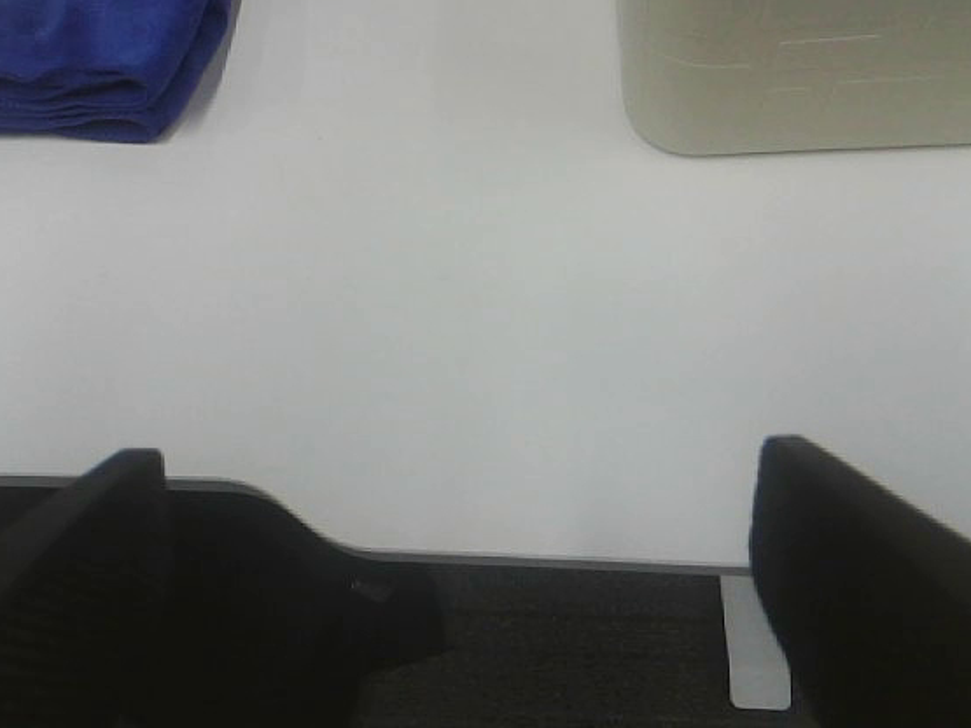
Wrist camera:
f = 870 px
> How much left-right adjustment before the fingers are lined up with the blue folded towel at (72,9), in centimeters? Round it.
left by 18 centimeters
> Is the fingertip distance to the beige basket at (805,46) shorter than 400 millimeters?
yep
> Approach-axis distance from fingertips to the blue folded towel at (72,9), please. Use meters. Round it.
0.35 meters
